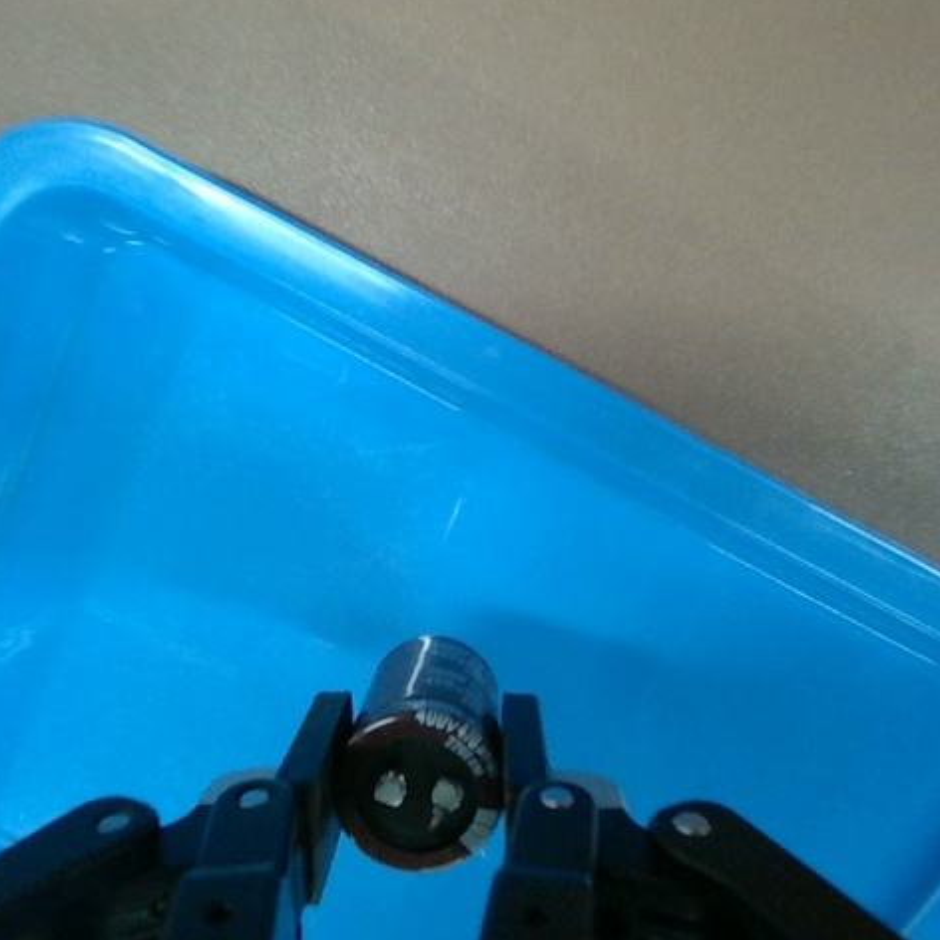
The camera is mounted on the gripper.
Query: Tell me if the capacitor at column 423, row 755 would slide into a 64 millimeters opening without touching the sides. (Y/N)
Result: Y
